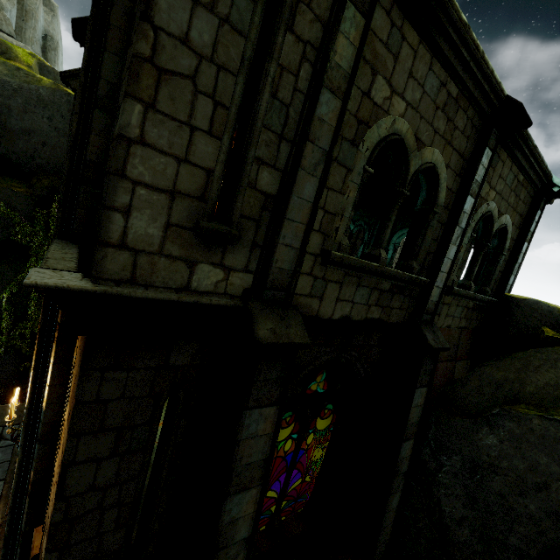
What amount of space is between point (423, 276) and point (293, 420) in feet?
24.5

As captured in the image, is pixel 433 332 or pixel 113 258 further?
pixel 433 332

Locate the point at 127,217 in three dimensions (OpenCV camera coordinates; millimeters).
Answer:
(-1374, -563, 2520)

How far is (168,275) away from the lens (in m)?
2.86

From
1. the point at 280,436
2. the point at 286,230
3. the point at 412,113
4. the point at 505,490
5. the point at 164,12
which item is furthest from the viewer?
the point at 280,436

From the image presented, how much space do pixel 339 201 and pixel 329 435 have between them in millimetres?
4978

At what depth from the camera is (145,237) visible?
2.64 m

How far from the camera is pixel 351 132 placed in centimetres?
347

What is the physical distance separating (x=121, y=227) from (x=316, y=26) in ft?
9.59

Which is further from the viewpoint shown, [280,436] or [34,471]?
[280,436]

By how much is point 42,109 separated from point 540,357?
711 inches

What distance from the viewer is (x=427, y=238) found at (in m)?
5.10

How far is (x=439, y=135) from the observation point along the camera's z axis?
4.49m

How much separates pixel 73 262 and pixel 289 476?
17.4 feet

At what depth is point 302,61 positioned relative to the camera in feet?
9.91

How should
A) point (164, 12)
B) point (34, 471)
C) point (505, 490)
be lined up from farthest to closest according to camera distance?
point (505, 490)
point (34, 471)
point (164, 12)

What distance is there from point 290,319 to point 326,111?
2502 mm

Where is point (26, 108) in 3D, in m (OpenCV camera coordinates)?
(-10.09, -6.82, 11.16)

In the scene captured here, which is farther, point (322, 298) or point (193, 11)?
point (322, 298)

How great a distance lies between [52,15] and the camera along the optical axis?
22703 millimetres

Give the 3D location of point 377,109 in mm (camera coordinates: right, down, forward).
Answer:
(1262, -2201, 3621)

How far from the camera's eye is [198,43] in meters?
2.44

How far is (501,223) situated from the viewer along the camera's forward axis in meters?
6.75
